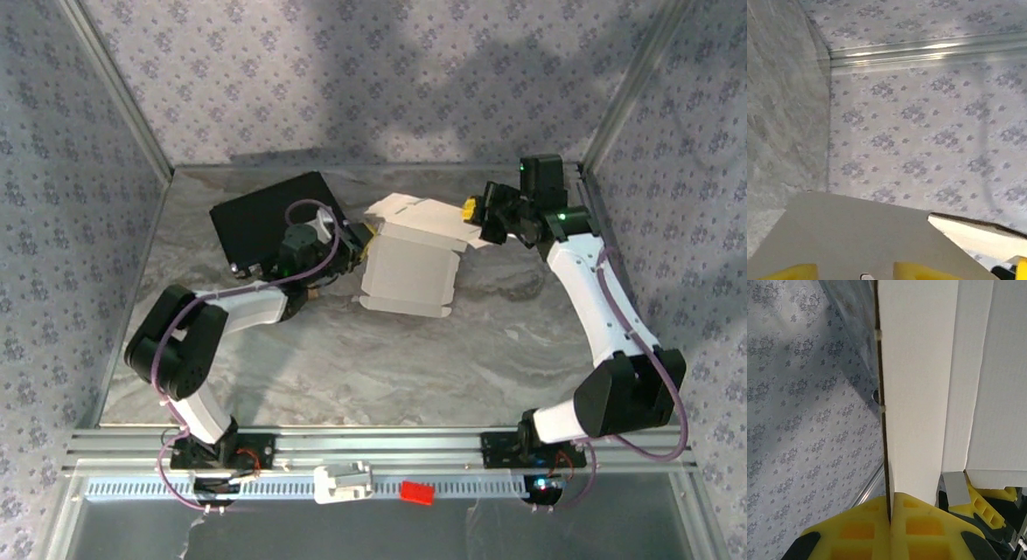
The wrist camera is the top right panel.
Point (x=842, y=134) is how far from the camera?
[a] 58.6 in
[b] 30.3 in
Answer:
[b]
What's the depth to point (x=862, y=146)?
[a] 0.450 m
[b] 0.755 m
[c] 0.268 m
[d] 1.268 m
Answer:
[b]
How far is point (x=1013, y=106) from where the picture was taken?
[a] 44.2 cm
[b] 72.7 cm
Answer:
[b]
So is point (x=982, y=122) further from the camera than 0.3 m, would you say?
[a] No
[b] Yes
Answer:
[b]
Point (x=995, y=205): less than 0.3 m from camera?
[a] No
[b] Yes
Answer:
[a]
